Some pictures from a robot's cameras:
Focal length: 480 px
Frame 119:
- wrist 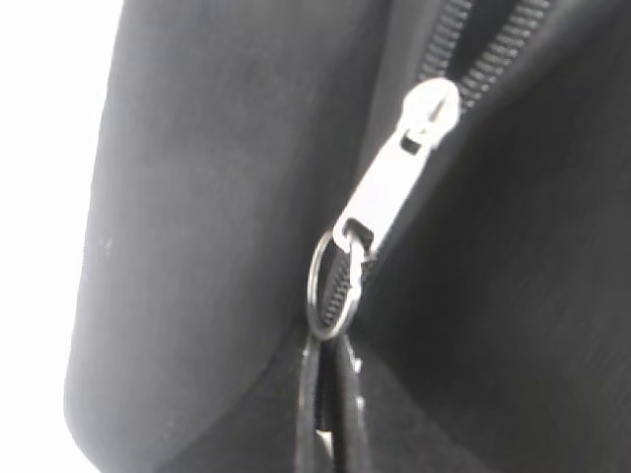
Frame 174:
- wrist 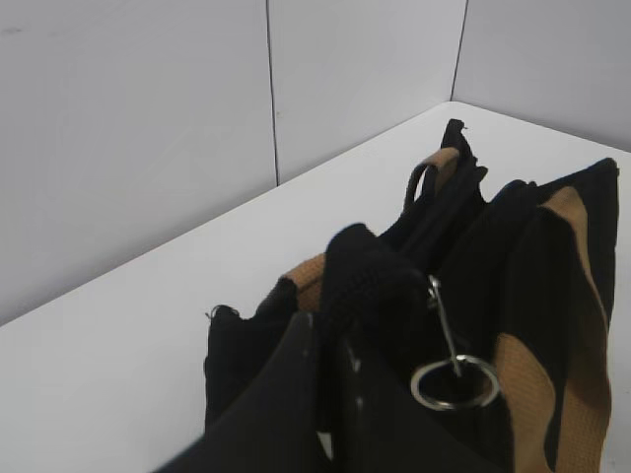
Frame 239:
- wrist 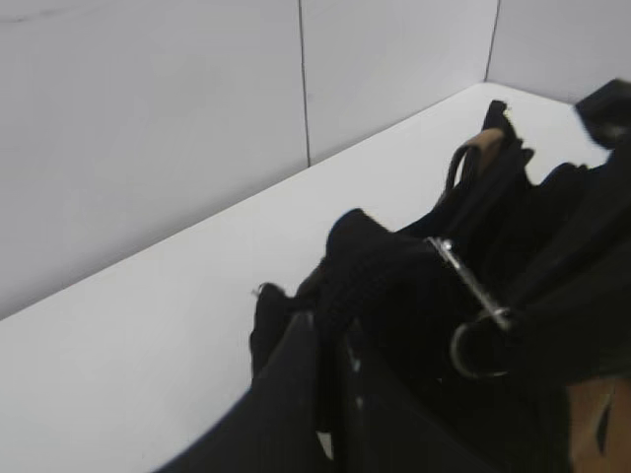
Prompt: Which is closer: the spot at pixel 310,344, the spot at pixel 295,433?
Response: spot at pixel 295,433

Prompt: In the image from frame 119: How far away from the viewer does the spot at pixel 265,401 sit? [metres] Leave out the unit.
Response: 0.079

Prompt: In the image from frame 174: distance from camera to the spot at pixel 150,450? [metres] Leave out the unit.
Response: 0.337

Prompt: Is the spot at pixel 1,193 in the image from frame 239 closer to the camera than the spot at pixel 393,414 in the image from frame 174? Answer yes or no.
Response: no

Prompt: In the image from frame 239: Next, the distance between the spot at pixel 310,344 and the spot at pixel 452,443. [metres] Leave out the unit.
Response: 0.037

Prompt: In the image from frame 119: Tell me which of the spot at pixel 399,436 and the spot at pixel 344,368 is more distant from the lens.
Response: spot at pixel 344,368

